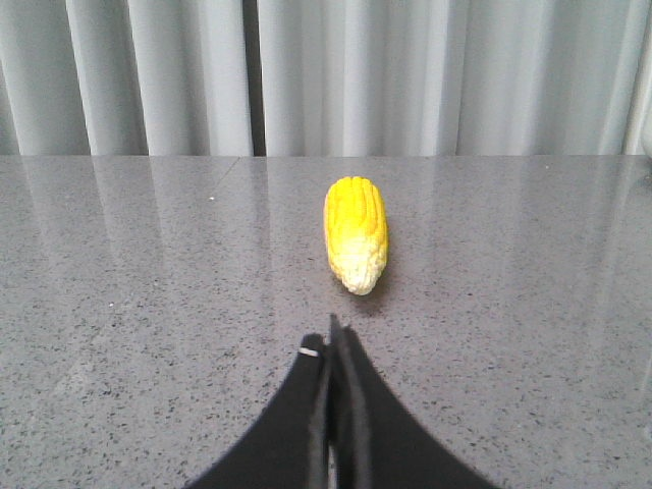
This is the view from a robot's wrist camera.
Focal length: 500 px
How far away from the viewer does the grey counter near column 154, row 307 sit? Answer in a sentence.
I'd estimate 33.3 centimetres.
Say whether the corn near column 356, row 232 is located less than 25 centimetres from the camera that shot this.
no
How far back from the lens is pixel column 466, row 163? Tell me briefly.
Close to 69.5 centimetres.
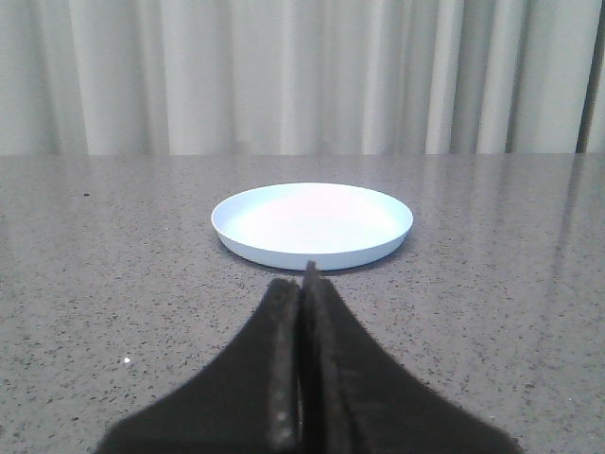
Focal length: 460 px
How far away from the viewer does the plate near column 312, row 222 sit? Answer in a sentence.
I'd estimate 46.4 centimetres.
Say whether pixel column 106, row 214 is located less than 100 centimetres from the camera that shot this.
yes
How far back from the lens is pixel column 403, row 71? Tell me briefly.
Close to 73.0 centimetres.
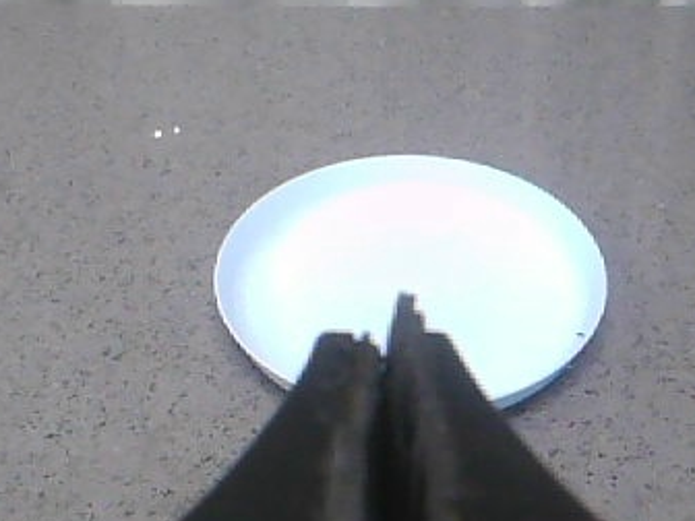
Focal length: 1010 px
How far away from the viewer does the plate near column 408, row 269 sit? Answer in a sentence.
I'd estimate 51.2 centimetres.
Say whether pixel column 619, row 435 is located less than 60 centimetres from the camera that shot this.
yes
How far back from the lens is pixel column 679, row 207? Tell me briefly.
Close to 54.8 centimetres.
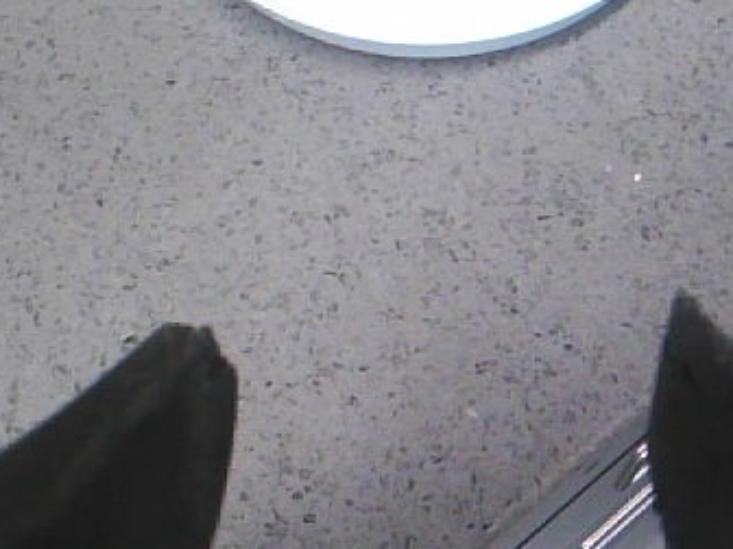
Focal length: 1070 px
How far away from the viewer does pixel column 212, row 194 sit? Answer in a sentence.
I'd estimate 31.1 centimetres.
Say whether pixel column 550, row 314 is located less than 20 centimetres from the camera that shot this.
no
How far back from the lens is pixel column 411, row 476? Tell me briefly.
Close to 27.5 centimetres.
